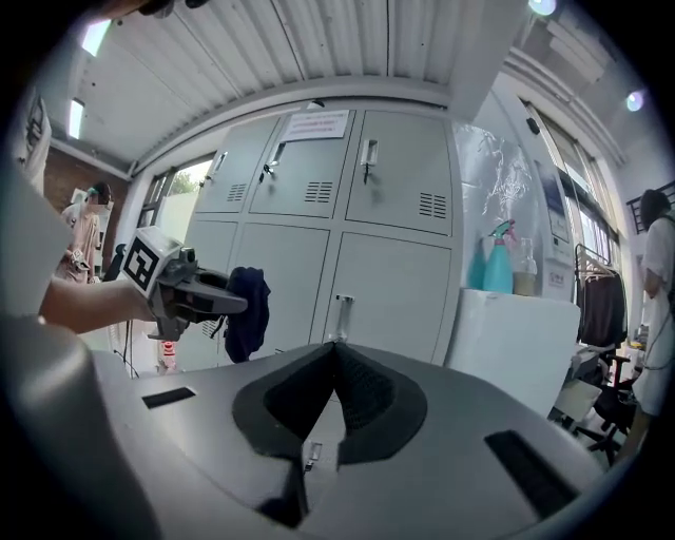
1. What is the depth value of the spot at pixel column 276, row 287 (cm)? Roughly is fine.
39 centimetres.
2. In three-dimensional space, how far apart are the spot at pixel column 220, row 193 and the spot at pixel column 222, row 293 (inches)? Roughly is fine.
19 inches.
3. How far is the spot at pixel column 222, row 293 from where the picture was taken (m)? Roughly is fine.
0.19 metres.
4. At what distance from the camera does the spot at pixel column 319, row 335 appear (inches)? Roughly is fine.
14 inches.
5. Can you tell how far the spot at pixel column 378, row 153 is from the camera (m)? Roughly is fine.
0.39 metres.
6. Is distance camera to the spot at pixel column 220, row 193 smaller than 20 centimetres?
No.
